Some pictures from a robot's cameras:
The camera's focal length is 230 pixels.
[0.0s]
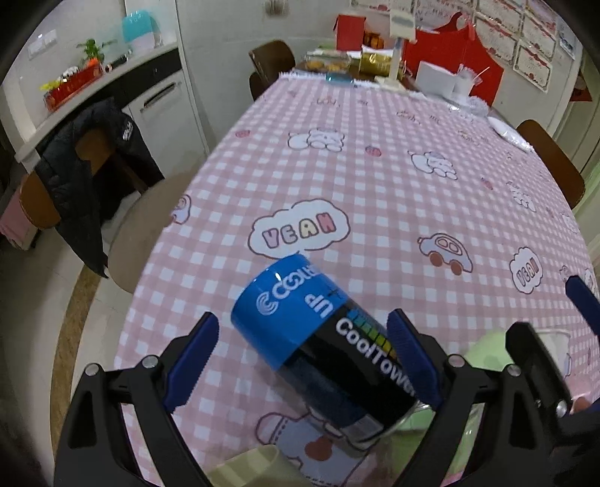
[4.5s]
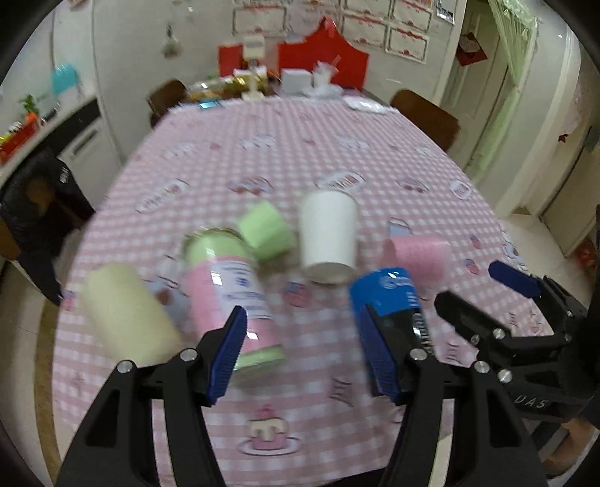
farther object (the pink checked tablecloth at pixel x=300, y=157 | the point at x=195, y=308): pink checked tablecloth at pixel x=300, y=157
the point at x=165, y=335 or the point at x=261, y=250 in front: point at x=165, y=335
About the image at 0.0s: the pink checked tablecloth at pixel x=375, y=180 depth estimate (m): 0.254
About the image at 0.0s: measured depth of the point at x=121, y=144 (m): 0.505
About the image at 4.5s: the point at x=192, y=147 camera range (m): 0.419
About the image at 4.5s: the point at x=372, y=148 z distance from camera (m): 0.471
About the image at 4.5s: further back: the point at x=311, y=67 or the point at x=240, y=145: point at x=311, y=67
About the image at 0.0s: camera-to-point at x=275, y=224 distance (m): 0.218
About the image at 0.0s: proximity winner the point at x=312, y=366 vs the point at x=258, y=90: point at x=312, y=366
